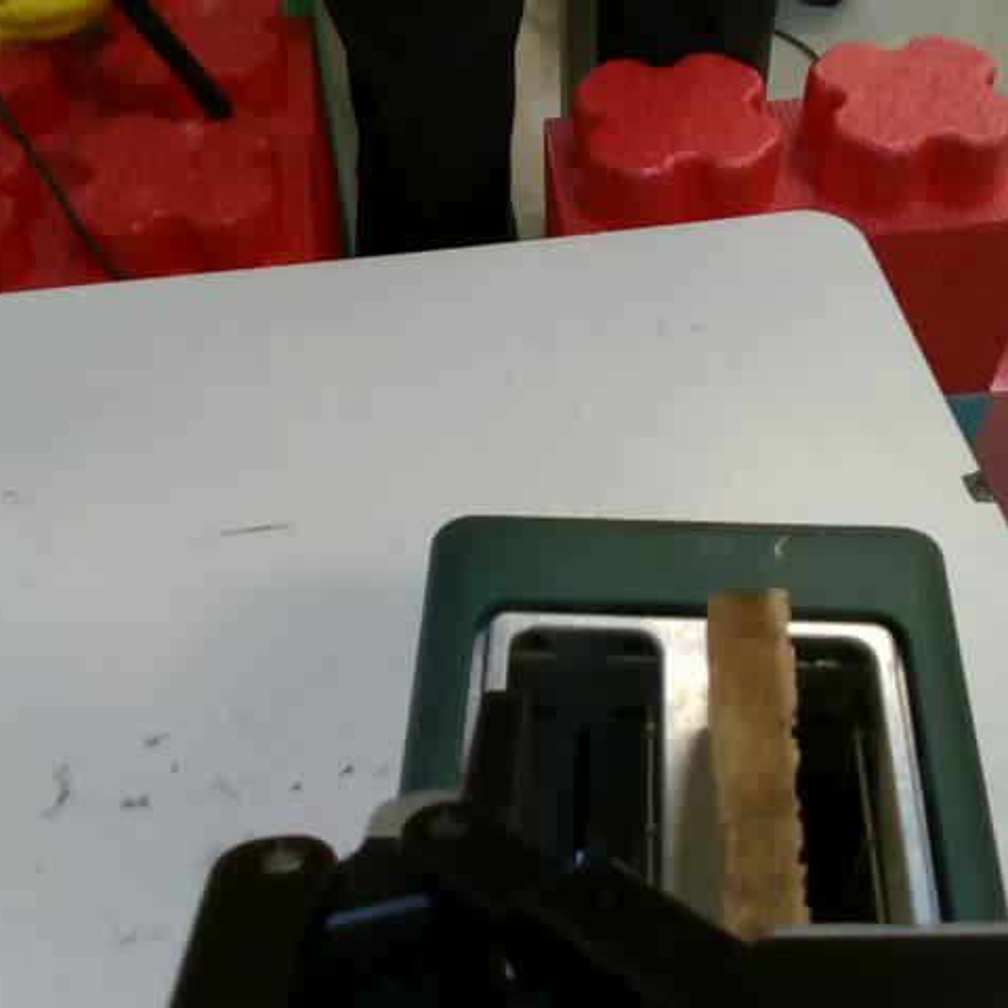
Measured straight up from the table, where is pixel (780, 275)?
Roughly 0.0 cm

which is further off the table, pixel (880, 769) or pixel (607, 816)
Pixel (880, 769)

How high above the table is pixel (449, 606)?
Roughly 15.7 cm

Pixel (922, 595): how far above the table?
Roughly 16.0 cm

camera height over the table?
Roughly 40.4 cm

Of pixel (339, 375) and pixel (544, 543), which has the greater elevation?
Pixel (544, 543)

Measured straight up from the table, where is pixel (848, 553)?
Roughly 16.0 cm

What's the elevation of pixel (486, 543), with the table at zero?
Roughly 15.9 cm

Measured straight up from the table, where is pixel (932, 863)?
Roughly 15.6 cm

